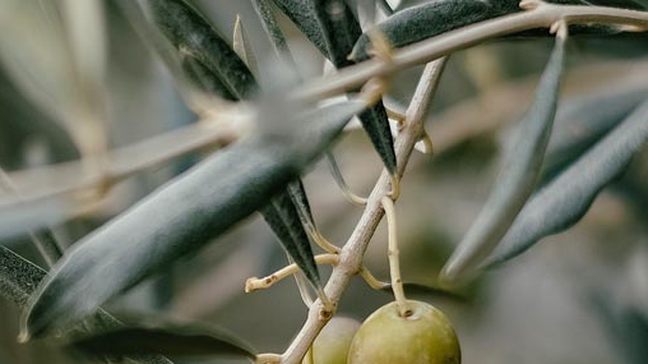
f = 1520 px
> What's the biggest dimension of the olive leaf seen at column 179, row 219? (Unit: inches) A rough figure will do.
2
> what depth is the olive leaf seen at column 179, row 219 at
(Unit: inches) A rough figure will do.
8
